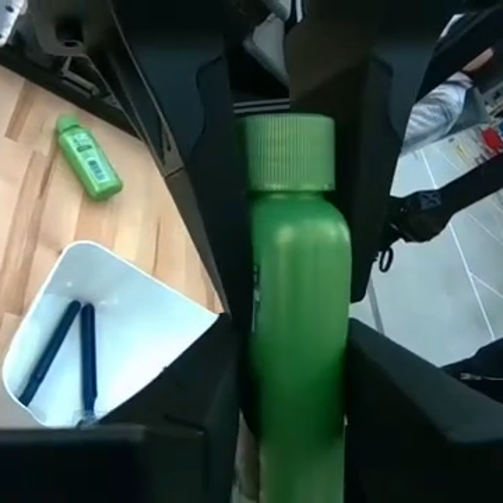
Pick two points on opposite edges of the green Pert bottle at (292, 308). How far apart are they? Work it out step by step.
True size ≈ 1.9 cm
Edge pixels: (255, 311), (348, 306)
Size in the image = √((348 - 255)² + (311 - 306)²) = 93 px
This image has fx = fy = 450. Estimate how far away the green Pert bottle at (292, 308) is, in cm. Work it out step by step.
Depth = focal length · true size / size in the image = 450 · 1.9 / 93 = 9.2 cm
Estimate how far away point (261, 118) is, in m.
0.090
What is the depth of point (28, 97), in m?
0.492
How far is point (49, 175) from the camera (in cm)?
46.4
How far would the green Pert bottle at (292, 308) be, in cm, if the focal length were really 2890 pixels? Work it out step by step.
Depth = focal length · true size / size in the image = 2890 · 1.9 / 93 = 59.0 cm
